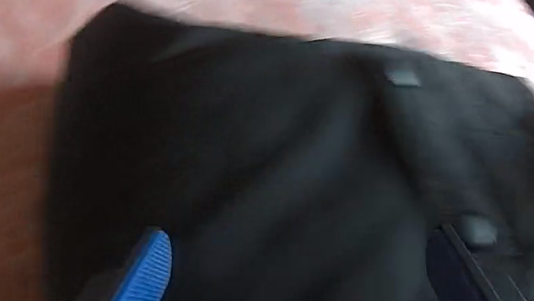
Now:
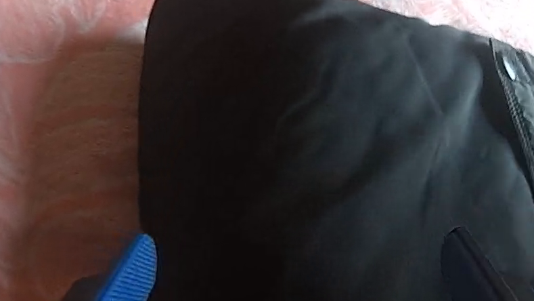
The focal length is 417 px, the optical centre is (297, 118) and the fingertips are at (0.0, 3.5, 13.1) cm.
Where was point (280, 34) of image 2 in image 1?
[146, 73]
